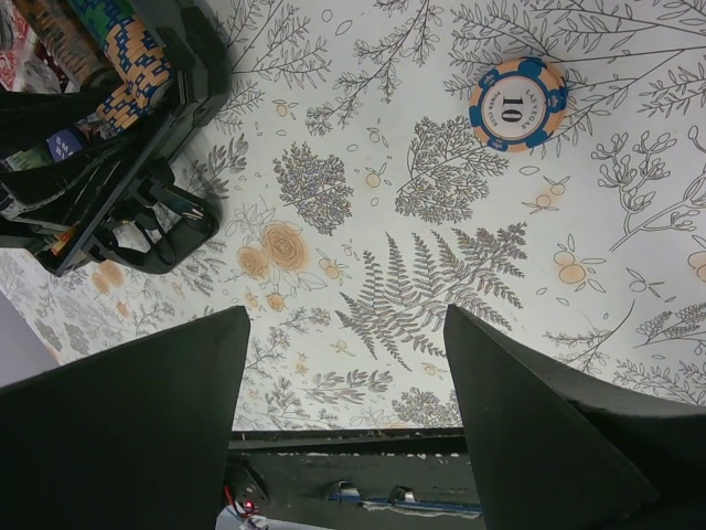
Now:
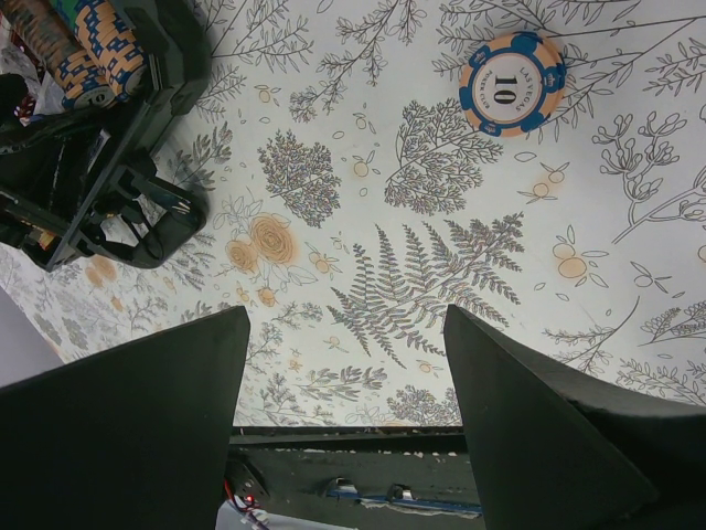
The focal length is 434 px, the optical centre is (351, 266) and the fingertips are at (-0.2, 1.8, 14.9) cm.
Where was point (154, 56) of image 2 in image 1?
[183, 72]
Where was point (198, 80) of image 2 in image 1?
[220, 94]
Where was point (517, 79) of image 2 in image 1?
[523, 100]
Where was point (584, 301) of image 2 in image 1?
[583, 306]
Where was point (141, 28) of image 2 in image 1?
[171, 46]
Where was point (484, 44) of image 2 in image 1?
[493, 68]
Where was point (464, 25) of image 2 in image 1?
[474, 50]
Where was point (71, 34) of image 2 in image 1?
[100, 51]
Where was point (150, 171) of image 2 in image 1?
[169, 179]
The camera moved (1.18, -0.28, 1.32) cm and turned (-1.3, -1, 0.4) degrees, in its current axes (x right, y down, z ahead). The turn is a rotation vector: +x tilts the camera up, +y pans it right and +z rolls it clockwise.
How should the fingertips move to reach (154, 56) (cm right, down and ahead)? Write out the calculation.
Match in image 1: (183, 72)
Lens distortion: small
Without the rotation = (183, 72) rotated by (1.3, 1, -0.4) degrees = (189, 63)
Shift in x = 189 - 154 = 35 px
Pixels from centre = 189 - 351 = -162 px
Depth = (focal length · move right - pixels from centre · move ahead) / shift = (434 · 1.18 - (-162) · 1.32) / 35 = (512.12 - (-213.84)) / 35 = 725.96 / 35 = 20.7 cm
Right of the camera = (x - centre x) · depth / focal length = (154 - 351) · 20.7 / 434 = -9.4 cm
Down from the camera = (y - centre y) · depth / focal length = (56 - 266) · 20.7 / 434 = -10.0 cm
From the fingertips = (right, down, depth) - fingertips = (-9.4, -10.0, 20.7) - (-0.2, 1.8, 14.9) = (-9.2, -11.8, 5.8) cm
Would closing now pinch that exact spot? no
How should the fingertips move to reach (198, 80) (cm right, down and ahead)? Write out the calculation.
Match in image 1: (220, 94)
Lens distortion: small
Without the rotation = (220, 94) rotated by (1.3, 1, -0.4) degrees = (226, 84)
Shift in x = 226 - 198 = 28 px
Pixels from centre = 226 - 351 = -125 px
Depth = (focal length · move right - pixels from centre · move ahead) / shift = (434 · 1.18 - (-125) · 1.32) / 28 = (512.12 - (-165)) / 28 = 677.12 / 28 = 24.2 cm
Right of the camera = (x - centre x) · depth / focal length = (198 - 351) · 24.2 / 434 = -8.5 cm
Down from the camera = (y - centre y) · depth / focal length = (80 - 266) · 24.2 / 434 = -10.4 cm
From the fingertips = (right, down, depth) - fingertips = (-8.5, -10.4, 24.2) - (-0.2, 1.8, 14.9) = (-8.3, -12.2, 9.3) cm
Would closing now pinch that exact spot? no
